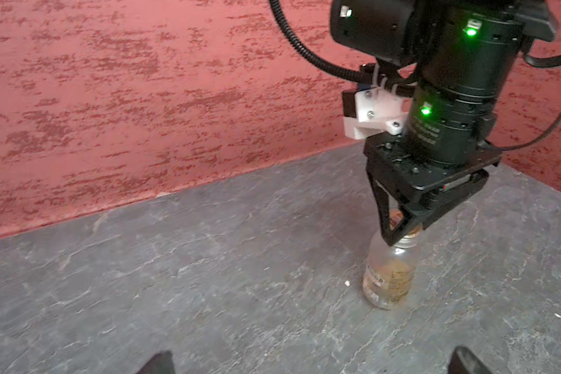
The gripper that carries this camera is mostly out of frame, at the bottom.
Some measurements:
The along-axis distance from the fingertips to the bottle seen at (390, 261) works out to 220 mm.
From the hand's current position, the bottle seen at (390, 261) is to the right.
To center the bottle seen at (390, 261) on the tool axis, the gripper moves 84 mm to the right and 155 mm down.
